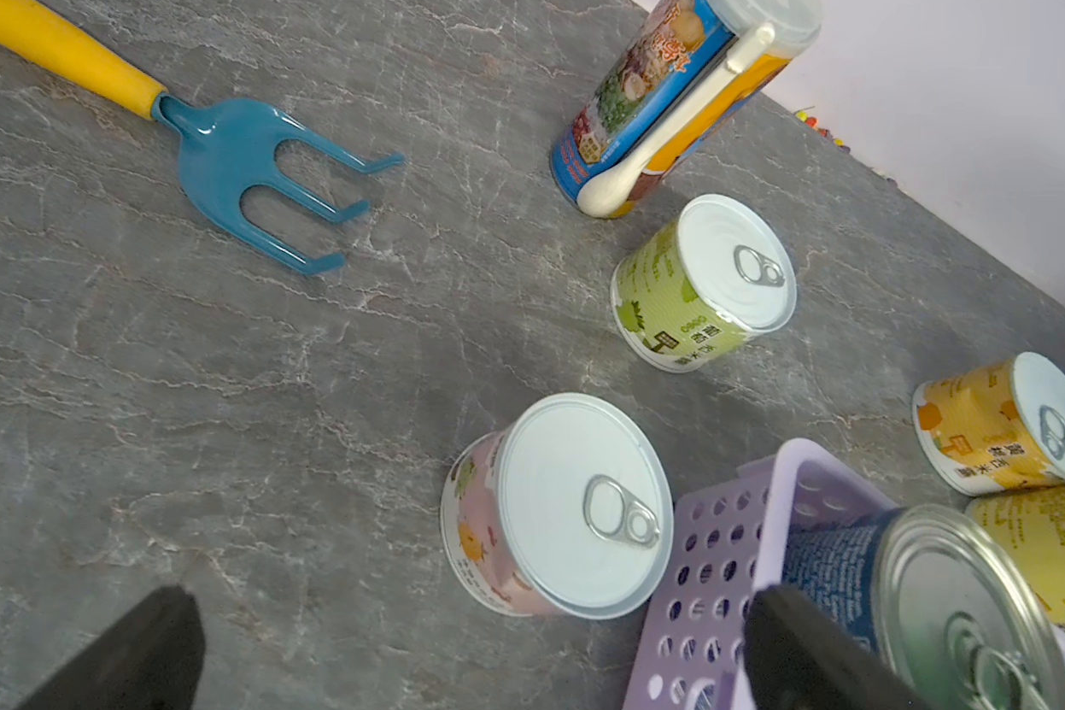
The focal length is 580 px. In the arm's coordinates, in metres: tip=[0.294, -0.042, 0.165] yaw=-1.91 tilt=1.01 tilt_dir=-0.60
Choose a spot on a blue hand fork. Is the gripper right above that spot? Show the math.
Blue hand fork: at (231, 135)
Spot straight below the gripper: (309, 616)
Error right in the picture: about -0.064 m
Error up in the picture: about 0.196 m
Picture right, in the arm's axes = (cos(yaw), sin(yaw)) = (cos(-1.91), sin(-1.91)) = (-0.333, -0.943)
Picture up, in the arm's axes = (-sin(yaw), cos(yaw)) = (0.943, -0.333)
Move = error right * picture right + error up * picture up = -0.064 * (-0.333, -0.943) + 0.196 * (0.943, -0.333) = (0.206, -0.005) m
Target = tip + move = (0.294, -0.042) + (0.206, -0.005) = (0.500, -0.047) m
Distance to move = sqrt(0.206^2 + (-0.005)^2) = 0.206 m
Lined up (within 0.02 m)? 0.206 >= 0.02, so no
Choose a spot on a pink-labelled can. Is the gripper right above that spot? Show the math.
Pink-labelled can: at (555, 508)
Spot straight below the gripper: (309, 616)
Error right in the picture: about 0.075 m
Error up in the picture: about 0.033 m
Picture right, in the arm's axes = (cos(yaw), sin(yaw)) = (cos(-1.91), sin(-1.91)) = (-0.333, -0.943)
Picture up, in the arm's axes = (-sin(yaw), cos(yaw)) = (0.943, -0.333)
Move = error right * picture right + error up * picture up = 0.075 * (-0.333, -0.943) + 0.033 * (0.943, -0.333) = (0.006, -0.082) m
Target = tip + move = (0.294, -0.042) + (0.006, -0.082) = (0.300, -0.124) m
Distance to move = sqrt(0.006^2 + (-0.082)^2) = 0.082 m
Lined up (within 0.02 m)? 0.082 >= 0.02, so no
